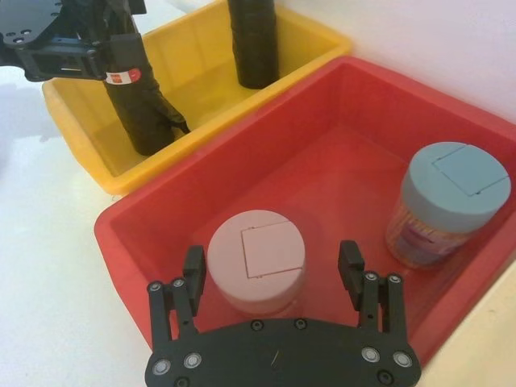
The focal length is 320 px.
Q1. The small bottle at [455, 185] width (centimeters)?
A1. Just about 4.9cm.

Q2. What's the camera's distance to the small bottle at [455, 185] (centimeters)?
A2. Estimated at 16.3cm.

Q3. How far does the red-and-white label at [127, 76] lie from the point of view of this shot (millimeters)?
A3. About 238mm.

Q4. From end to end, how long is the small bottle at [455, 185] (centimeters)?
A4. Roughly 8.5cm.

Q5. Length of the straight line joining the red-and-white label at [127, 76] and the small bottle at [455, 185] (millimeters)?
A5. That's roughly 231mm.

